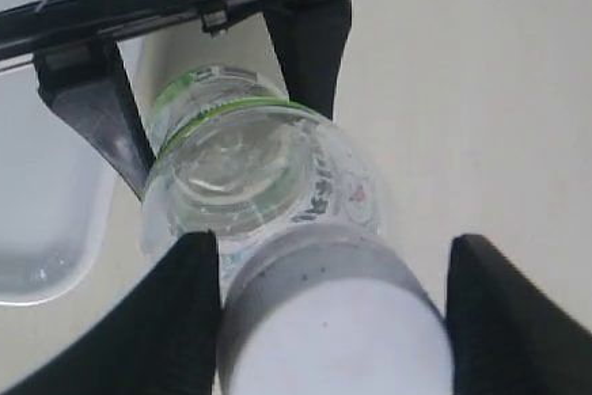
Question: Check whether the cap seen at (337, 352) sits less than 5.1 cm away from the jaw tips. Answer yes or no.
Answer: yes

